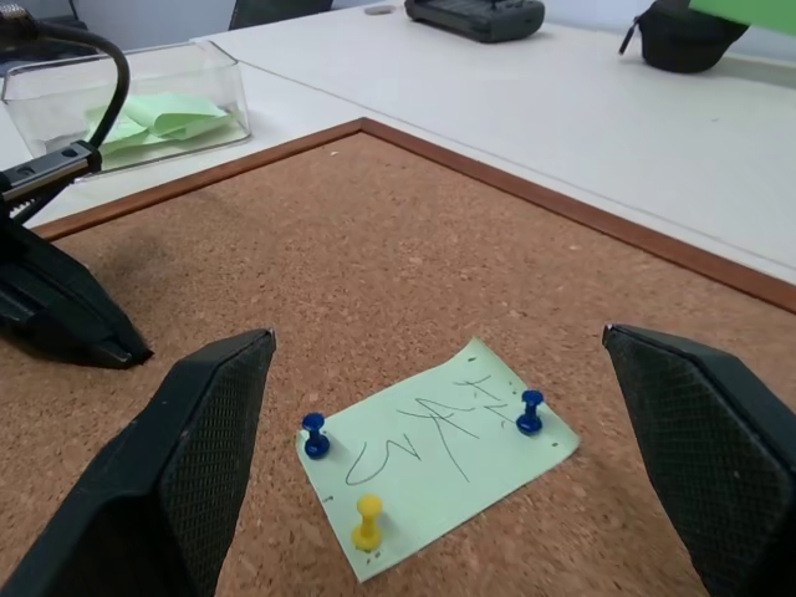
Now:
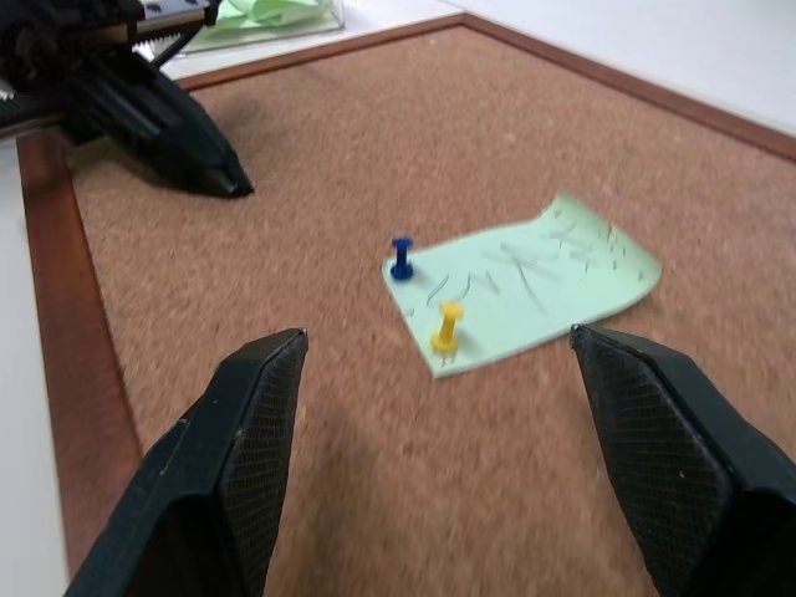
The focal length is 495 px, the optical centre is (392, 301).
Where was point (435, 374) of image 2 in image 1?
[360, 578]
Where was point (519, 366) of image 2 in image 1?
[446, 550]
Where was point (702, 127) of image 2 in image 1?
[592, 232]
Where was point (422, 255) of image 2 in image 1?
[337, 420]
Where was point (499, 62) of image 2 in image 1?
[400, 172]
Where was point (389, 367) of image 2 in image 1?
[310, 576]
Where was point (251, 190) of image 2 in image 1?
[150, 354]
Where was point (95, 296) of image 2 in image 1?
out of view
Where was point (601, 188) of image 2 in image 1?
[508, 312]
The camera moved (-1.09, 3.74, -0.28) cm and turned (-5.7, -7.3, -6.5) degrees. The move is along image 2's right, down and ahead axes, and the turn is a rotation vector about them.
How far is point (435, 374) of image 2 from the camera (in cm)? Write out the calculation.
Match in image 1: (360, 578)
Lens distortion: small
Without the rotation = (360, 578) rotated by (5.7, 7.3, 6.5) degrees = (396, 514)
Parallax in y = 514 - 374 = 140 px
Pixels from centre = 514 - 301 = 213 px
Depth = (focal length · move down - pixels from centre · move ahead) / parallax = (495 · 3.74 - 213 · (-0.28)) / 140 = (1851.3 - (-59.64)) / 140 = 1910.94 / 140 = 13.6 cm
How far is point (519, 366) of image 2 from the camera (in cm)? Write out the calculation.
Match in image 1: (446, 550)
Lens distortion: small
Without the rotation = (446, 550) rotated by (5.7, 7.3, 6.5) degrees = (482, 503)
Parallax in y = 503 - 366 = 137 px
Pixels from centre = 503 - 301 = 202 px
Depth = (focal length · move down - pixels from centre · move ahead) / parallax = (495 · 3.74 - 202 · (-0.28)) / 137 = (1851.3 - (-56.56)) / 137 = 1907.86 / 137 = 13.9 cm
